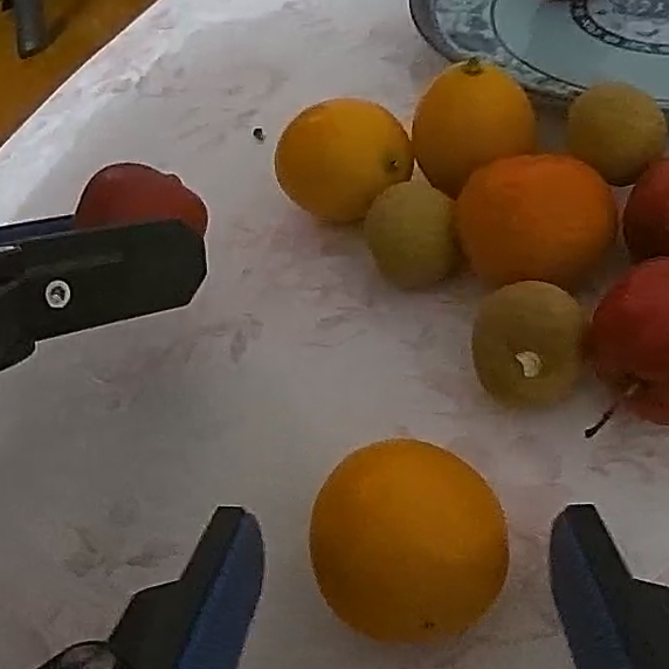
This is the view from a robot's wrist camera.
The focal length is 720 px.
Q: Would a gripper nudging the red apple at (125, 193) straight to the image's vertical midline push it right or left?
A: right
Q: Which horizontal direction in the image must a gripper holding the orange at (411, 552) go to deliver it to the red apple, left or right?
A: left
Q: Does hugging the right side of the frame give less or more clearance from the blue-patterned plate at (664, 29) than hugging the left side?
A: less
